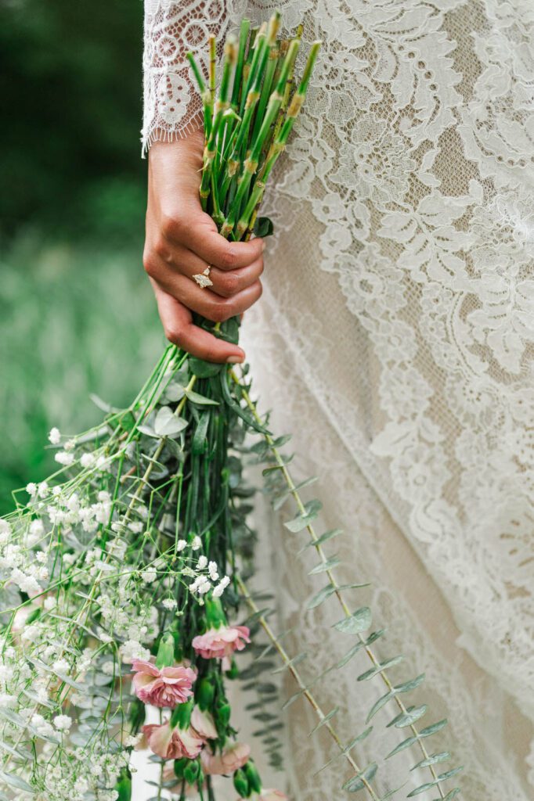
Looking at the pink carnation at (163, 683) and the point at (488, 664), what sits nearer the lens is the pink carnation at (163, 683).
Along the camera's viewing axis, the point at (413, 64) is 82 cm out.
In this image, the depth of the point at (454, 373) is roughly 86 cm.
The distance between the camera and the point at (510, 406) comes out to 85 cm.
